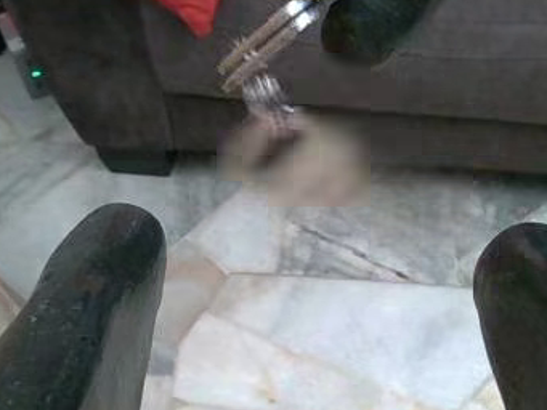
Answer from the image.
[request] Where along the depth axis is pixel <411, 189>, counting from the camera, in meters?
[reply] 1.069m
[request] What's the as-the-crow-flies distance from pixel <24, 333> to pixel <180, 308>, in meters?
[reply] 0.901m
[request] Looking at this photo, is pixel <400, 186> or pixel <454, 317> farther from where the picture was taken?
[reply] pixel <400, 186>
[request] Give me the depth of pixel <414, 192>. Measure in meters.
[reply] 1.063m
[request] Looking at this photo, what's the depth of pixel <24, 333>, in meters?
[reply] 0.067m
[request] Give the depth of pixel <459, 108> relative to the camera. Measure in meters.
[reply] 0.887m
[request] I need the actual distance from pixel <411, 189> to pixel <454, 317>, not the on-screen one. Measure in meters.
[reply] 0.246m
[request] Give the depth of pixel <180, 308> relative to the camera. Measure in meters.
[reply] 0.949m
